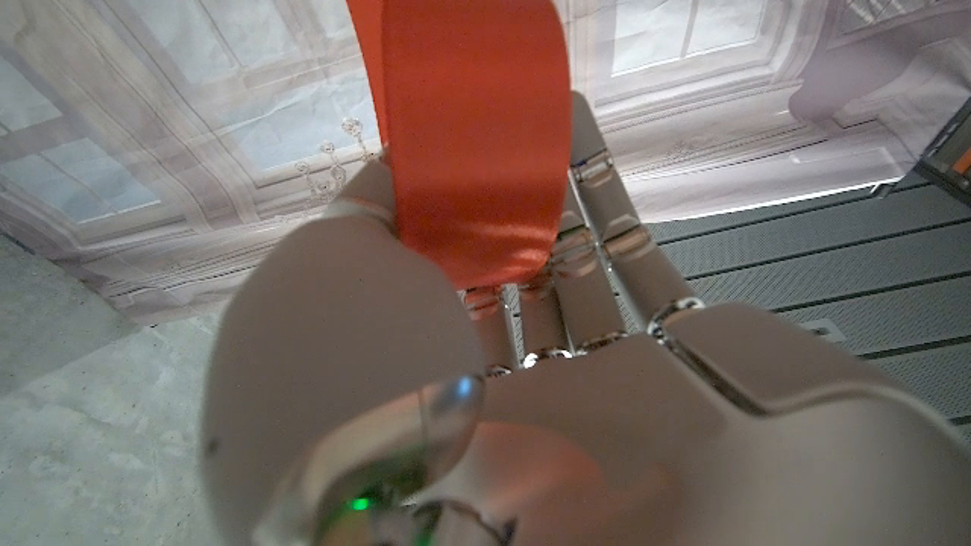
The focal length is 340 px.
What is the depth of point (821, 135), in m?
0.515
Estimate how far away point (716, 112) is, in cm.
48.9
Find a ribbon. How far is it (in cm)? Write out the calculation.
Pixel: (471, 138)
Opposite edges: (386, 150), (569, 113)
Size in the image = √((569 − 386)² + (150 − 113)²) = 187 px
Actual size ≈ 4.2 cm
Distance from the camera = focal length × actual size / size in the image = 340 × 4.2 / 187 = 7.6 cm
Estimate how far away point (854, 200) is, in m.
1.381
